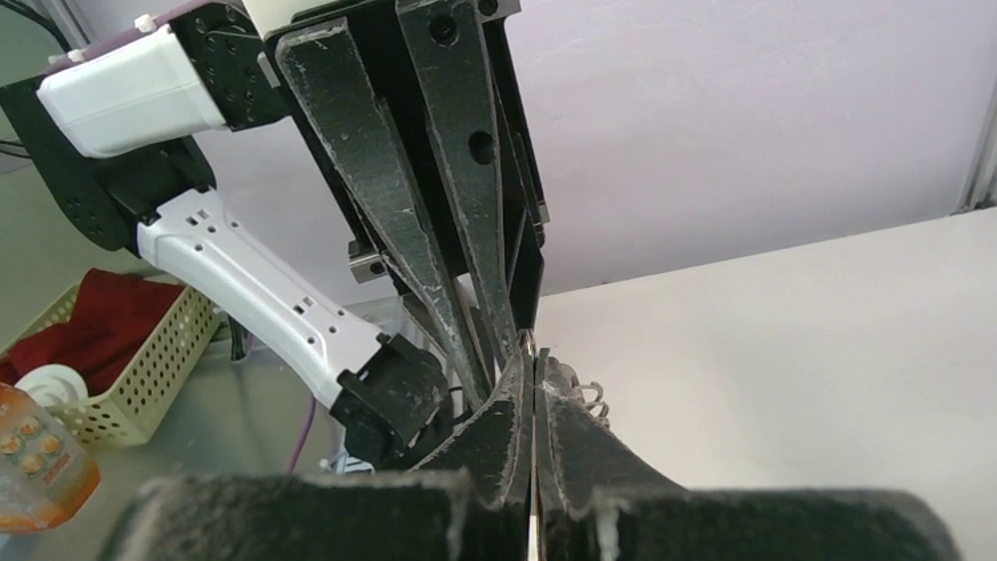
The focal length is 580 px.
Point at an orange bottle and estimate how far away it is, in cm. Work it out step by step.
Position in the image: (24, 455)
Edges: (35, 400), (35, 531)
Apparent size = 531 - 400 = 131 px
Actual size ~ 12.5 cm
Depth = focal length * actual size / apparent size = 580 * 12.5 / 131 = 55.3 cm
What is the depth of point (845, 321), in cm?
61.7
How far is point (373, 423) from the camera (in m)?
0.439
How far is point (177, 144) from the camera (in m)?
0.439
